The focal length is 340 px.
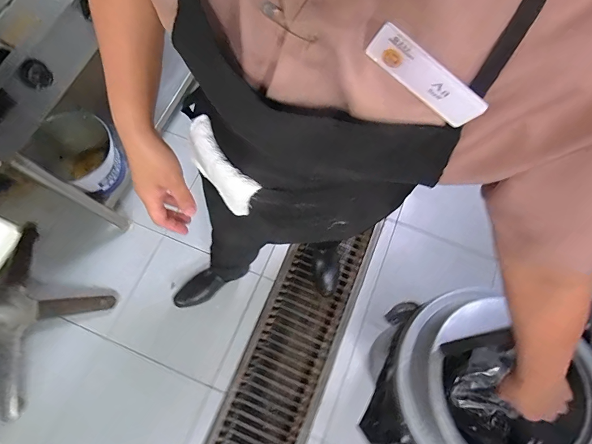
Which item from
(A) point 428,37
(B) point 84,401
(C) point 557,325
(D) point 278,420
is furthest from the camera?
(D) point 278,420

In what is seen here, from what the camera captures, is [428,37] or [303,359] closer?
[428,37]

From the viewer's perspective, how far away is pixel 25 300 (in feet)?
3.93

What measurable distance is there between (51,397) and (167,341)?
0.41 metres

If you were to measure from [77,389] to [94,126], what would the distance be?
89.3 cm

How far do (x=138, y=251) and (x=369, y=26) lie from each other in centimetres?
132.4

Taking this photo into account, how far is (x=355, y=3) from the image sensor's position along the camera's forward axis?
19.5cm

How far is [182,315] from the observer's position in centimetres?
124.4

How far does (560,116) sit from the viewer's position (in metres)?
0.19

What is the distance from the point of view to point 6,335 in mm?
1186

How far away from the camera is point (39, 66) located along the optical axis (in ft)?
2.32

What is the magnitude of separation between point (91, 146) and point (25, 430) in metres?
0.95

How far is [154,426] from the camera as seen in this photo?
1.16m

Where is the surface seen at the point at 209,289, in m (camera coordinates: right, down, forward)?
(-0.303, 0.237, 1.207)

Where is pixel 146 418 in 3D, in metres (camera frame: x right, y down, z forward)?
(-0.506, 0.663, 1.162)

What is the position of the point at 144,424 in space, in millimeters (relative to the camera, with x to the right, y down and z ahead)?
(-510, 682, 1159)

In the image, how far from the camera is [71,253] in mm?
1312

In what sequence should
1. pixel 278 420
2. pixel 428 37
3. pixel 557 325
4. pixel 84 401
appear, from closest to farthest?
pixel 428 37
pixel 557 325
pixel 84 401
pixel 278 420

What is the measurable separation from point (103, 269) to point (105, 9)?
3.795 ft

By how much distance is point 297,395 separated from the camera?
128.5 centimetres

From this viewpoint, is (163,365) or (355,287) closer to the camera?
(163,365)

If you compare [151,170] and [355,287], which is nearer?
[151,170]

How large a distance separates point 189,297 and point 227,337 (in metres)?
0.20
